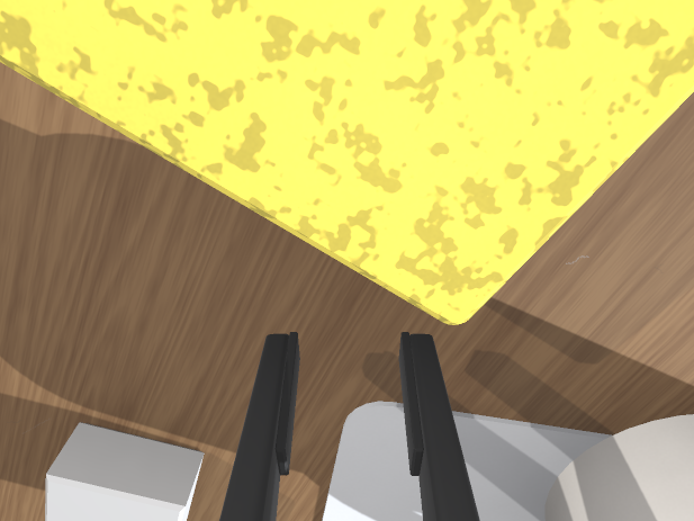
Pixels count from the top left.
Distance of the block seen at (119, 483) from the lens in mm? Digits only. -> 143
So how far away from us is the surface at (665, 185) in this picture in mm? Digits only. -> 111
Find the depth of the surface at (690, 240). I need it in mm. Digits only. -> 117
